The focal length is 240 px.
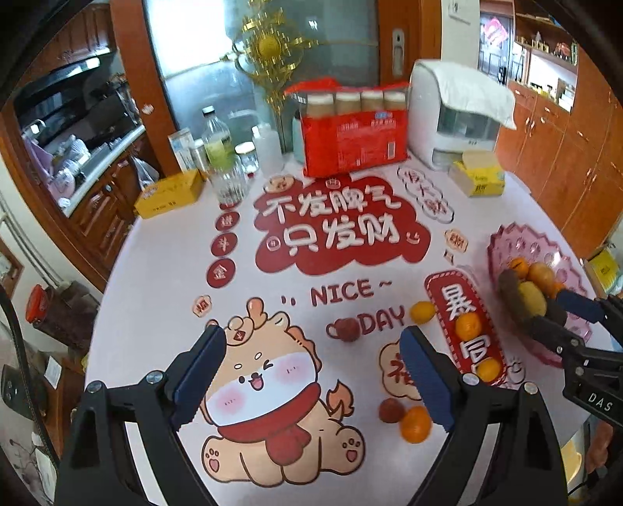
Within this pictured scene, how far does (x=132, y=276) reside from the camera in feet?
1.341

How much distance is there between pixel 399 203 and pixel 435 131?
0.719 feet

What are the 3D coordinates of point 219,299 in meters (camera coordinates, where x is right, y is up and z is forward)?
(-0.143, -0.057, 0.360)

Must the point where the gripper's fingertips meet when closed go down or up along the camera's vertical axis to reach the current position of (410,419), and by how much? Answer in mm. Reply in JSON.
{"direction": "down", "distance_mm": 134}

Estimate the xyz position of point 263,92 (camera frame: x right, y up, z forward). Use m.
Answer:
(-0.126, 0.465, 0.517)

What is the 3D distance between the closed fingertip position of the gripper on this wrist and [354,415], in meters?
0.193

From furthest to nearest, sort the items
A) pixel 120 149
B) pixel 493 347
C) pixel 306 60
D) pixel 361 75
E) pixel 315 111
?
pixel 120 149 → pixel 361 75 → pixel 306 60 → pixel 315 111 → pixel 493 347

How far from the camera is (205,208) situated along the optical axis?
51.5 centimetres

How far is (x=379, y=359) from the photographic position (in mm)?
284

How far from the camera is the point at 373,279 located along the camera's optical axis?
360mm

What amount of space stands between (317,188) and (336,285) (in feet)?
0.842

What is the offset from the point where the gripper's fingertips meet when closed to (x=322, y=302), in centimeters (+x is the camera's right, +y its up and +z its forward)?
(1.9, -2.1, 21.3)

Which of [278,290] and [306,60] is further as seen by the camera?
[306,60]

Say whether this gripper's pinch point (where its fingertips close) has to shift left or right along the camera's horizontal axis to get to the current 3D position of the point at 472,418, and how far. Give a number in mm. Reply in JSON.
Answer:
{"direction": "right", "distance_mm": 50}

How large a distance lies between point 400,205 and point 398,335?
28.1 cm

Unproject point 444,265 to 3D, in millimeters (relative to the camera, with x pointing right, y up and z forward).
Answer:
(229, -2, 363)

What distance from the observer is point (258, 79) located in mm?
485

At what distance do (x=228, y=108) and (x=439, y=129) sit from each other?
1.817 ft

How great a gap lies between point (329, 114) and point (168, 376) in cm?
51.0

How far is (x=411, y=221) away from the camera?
43.1 centimetres

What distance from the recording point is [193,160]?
549 millimetres

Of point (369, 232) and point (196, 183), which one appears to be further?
point (196, 183)

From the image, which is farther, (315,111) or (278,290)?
(315,111)

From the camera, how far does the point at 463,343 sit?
0.912 feet

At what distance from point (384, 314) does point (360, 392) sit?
0.378 ft

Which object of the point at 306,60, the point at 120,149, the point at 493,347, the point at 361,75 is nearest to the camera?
the point at 493,347

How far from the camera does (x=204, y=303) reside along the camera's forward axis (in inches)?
14.10
